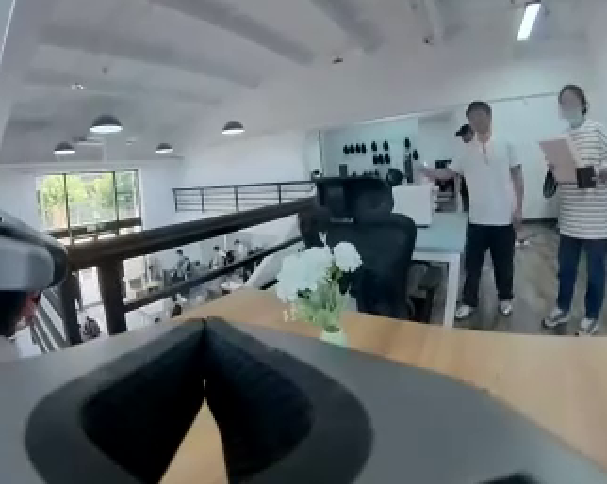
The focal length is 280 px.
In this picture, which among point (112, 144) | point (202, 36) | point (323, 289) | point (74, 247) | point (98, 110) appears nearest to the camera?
point (323, 289)

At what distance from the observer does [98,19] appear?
7.590ft

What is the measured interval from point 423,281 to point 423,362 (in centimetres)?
81.1

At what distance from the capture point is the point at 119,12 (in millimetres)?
2329

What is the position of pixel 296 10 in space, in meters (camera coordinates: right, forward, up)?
(0.133, 3.401, 3.327)

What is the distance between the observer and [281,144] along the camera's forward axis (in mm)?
6366

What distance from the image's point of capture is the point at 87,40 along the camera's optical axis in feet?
8.594

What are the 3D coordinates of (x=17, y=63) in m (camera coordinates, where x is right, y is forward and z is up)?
(-1.794, 0.972, 1.127)

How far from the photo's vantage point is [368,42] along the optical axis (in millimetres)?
4623

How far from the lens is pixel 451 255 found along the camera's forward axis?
1482 mm

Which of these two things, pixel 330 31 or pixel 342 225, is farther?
pixel 330 31

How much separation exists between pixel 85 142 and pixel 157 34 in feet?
11.509

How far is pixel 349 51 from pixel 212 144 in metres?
3.943

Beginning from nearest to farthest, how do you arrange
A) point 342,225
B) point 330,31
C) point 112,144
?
point 342,225 < point 330,31 < point 112,144

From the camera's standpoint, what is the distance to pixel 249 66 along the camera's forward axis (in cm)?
510.9

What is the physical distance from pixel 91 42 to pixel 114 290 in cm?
434.0

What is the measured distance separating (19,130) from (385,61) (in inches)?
320.94

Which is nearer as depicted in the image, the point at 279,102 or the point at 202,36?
the point at 202,36

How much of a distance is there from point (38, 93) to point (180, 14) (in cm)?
331.9

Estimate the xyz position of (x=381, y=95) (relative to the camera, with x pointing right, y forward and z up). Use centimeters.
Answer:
(170.5, 539.7, 281.8)

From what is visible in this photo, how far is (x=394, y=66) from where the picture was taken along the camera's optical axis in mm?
5098

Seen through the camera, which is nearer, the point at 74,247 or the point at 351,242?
the point at 74,247

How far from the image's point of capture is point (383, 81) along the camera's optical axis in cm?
529.5
